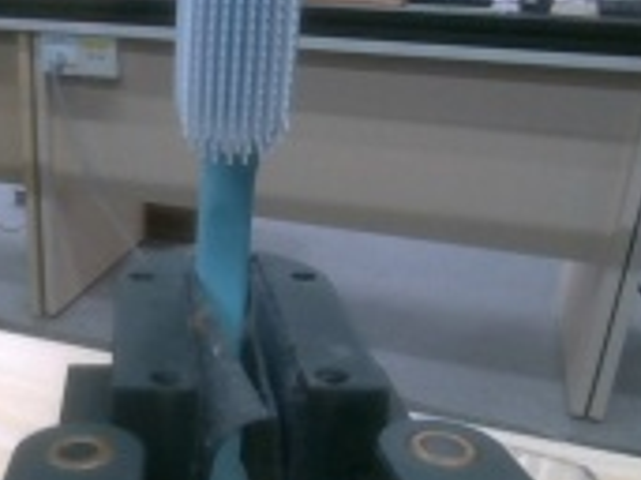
Measure how far the surface at (x=556, y=181) and the surface at (x=384, y=478) are from each other. Answer in a sentence. Between the surface at (x=556, y=181) and the surface at (x=384, y=478), the distance is 4.9 feet.
the camera and the surface at (x=384, y=478) more than 0.3 feet apart? (Y/N) N
Of the surface at (x=414, y=459) and the surface at (x=541, y=219), which lies nearer to the camera? Answer in a sentence. Depth-wise, of the surface at (x=414, y=459) and the surface at (x=541, y=219), the nearer is the surface at (x=414, y=459).
How far does the camera sit from the surface at (x=219, y=208)? Answer in a sentence. Along the camera's viewing axis, the surface at (x=219, y=208) is 0.3 feet out.
Give me the range from the camera to the surface at (x=627, y=215). Answer in a sentence. The surface at (x=627, y=215) has a depth from the camera of 4.9 feet.
Estimate how far from the lens the surface at (x=24, y=144) is. Answer in a sentence. The camera sees the surface at (x=24, y=144) at a depth of 5.5 feet.
